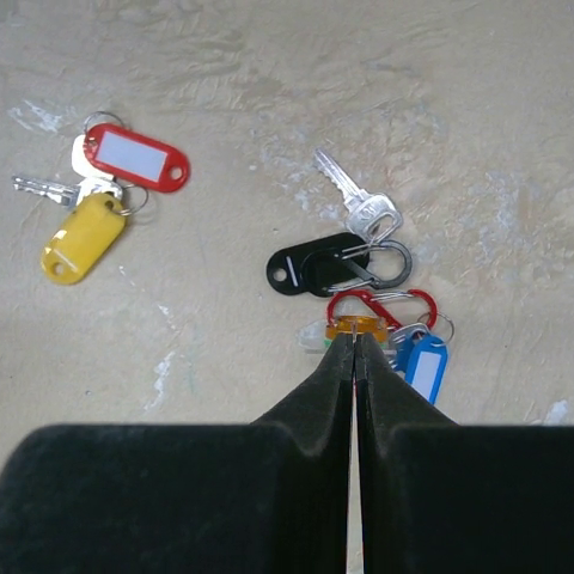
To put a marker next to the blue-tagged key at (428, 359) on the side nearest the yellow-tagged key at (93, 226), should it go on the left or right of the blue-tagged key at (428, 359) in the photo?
Left.
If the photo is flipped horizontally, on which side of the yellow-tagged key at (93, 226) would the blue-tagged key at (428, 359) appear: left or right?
Left.
